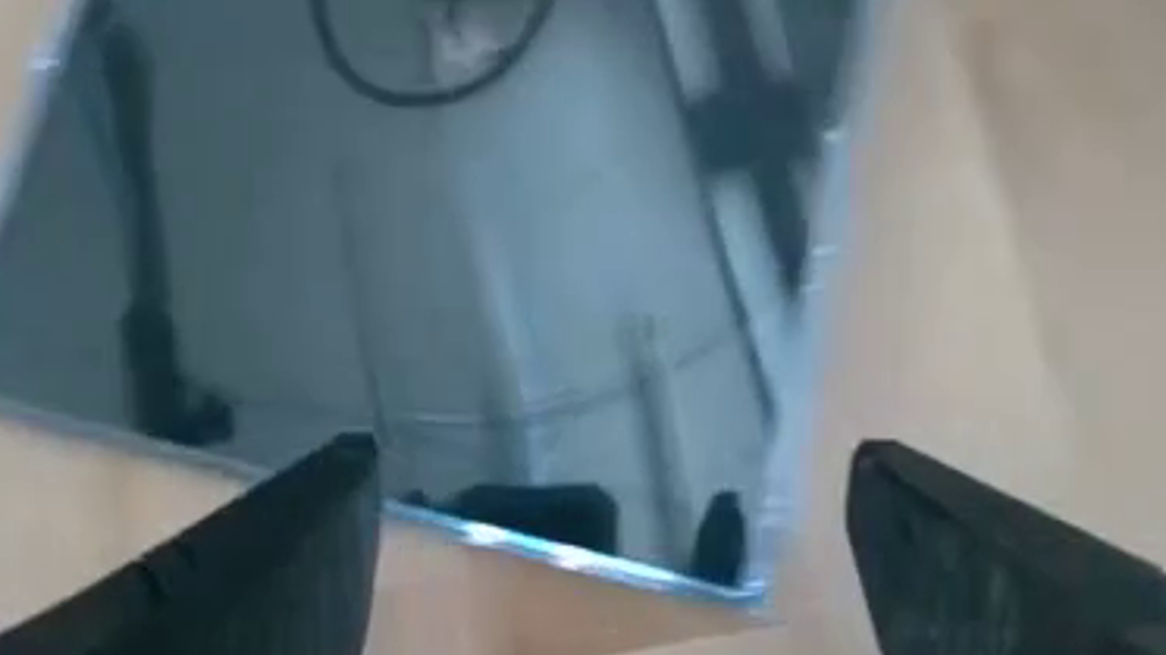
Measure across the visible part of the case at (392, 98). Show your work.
Actual size ~ 12.5 cm
Endpoints: (64, 29), (821, 189)
Size in the image = sqrt((821 - 64)**2 + (189 - 29)**2) = 774 px
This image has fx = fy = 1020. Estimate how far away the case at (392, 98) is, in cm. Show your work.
Distance = focal length * actual size / size in the image = 1020 * 12.5 / 774 = 16.5 cm
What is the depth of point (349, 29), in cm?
16.4
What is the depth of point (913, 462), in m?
0.099
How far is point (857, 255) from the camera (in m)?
0.158
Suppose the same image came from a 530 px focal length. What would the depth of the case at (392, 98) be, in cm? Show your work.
Distance = focal length * actual size / size in the image = 530 * 12.5 / 774 = 8.6 cm
